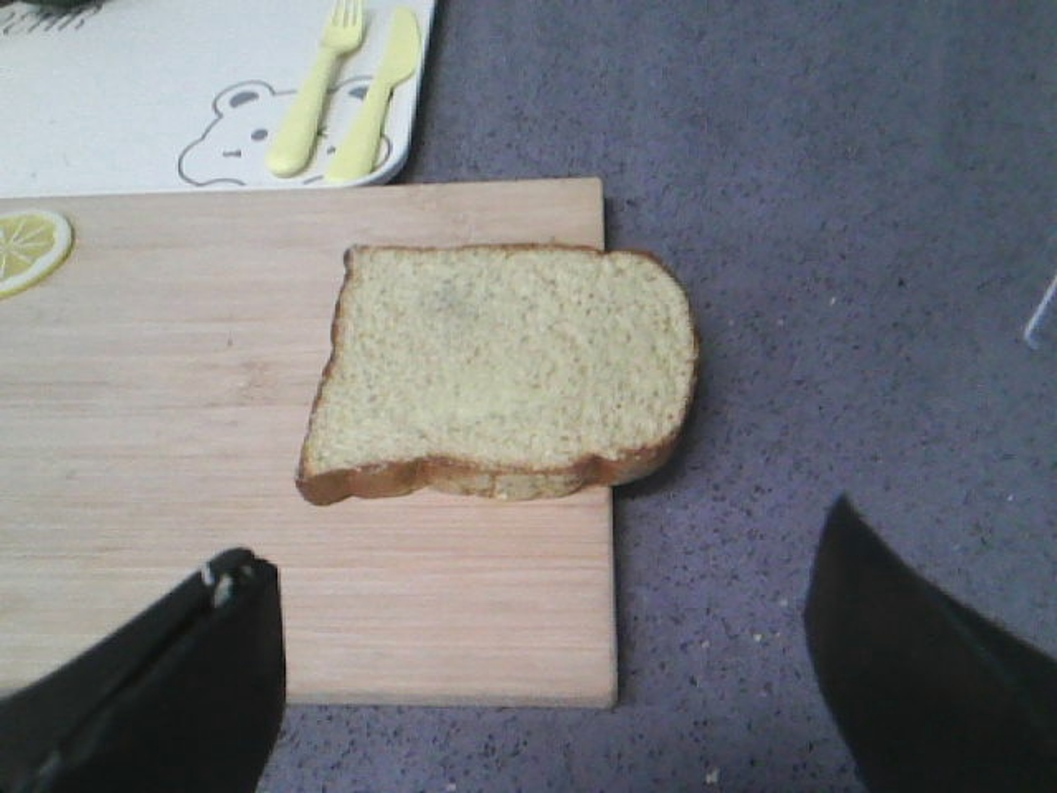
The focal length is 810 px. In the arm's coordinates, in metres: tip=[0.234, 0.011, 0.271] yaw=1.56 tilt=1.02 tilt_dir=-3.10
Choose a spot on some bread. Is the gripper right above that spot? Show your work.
Bread: pixel (492, 370)
Where the gripper would land: below the picture
Gap right in the picture ≈ -0.028 m
Gap up in the picture ≈ 0.143 m
Picture right, in the arm's axes = (cos(yaw), sin(yaw)) = (cos(1.56), sin(1.56)) = (0.011, 1.000)
Picture up, in the arm's axes = (-sin(yaw), cos(yaw)) = (-1.000, 0.011)
Move = gap right × picture right + gap up × picture up = -0.028 × (0.011, 1.000) + 0.143 × (-1.000, 0.011) = (-0.143, -0.026) m
New position = tip + move = (0.234, 0.011) + (-0.143, -0.026) = (0.091, -0.015) m
Length of the move = √((-0.143)² + (-0.026)²) = 0.145 m
Lined up (within 0.02 m)? 0.145 ≥ 0.02, so no
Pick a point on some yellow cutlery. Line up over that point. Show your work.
Yellow cutlery: pixel (354, 157)
Where the gripper would land: below the picture
Gap right in the picture ≈ -0.104 m
Gap up in the picture ≈ 0.305 m
Picture right, in the arm's axes = (cos(yaw), sin(yaw)) = (cos(1.56), sin(1.56)) = (0.011, 1.000)
Picture up, in the arm's axes = (-sin(yaw), cos(yaw)) = (-1.000, 0.011)
Move = gap right × picture right + gap up × picture up = -0.104 × (0.011, 1.000) + 0.305 × (-1.000, 0.011) = (-0.306, -0.101) m
New position = tip + move = (0.234, 0.011) + (-0.306, -0.101) = (-0.072, -0.090) m
Length of the move = √((-0.306)² + (-0.101)²) = 0.322 m
Already lined up (within 0.02 m)? 0.322 ≥ 0.02, so no
